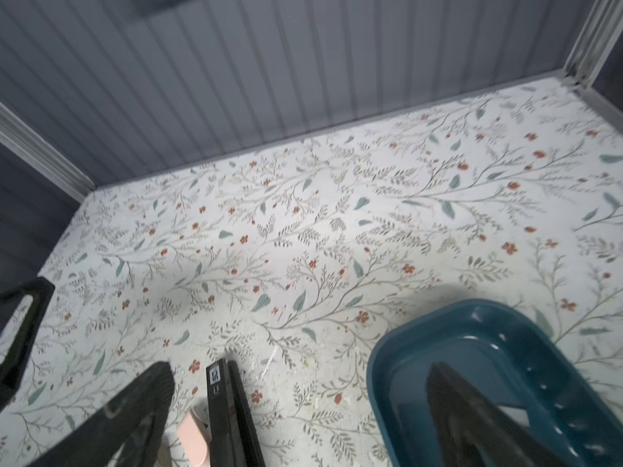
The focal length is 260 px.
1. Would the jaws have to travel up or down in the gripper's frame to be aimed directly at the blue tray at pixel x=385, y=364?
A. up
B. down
B.
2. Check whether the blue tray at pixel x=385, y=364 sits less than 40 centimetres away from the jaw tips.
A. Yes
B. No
A.
